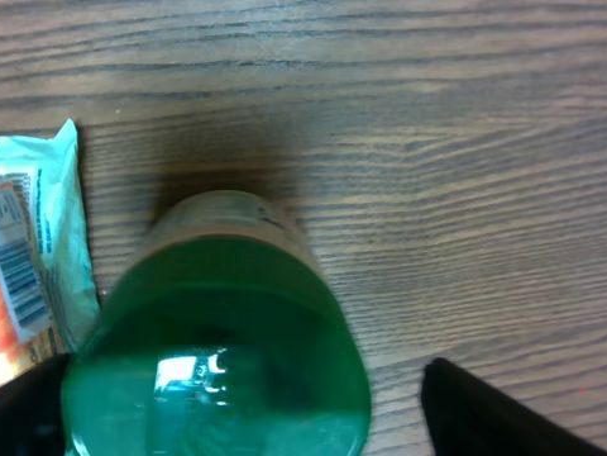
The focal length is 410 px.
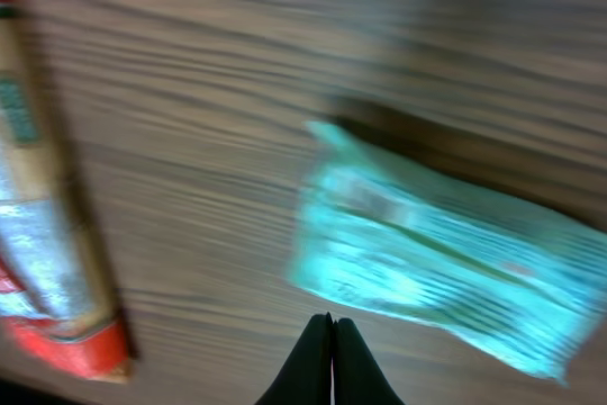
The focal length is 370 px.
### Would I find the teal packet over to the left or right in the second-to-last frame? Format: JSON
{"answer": "left"}

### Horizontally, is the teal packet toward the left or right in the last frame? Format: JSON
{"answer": "right"}

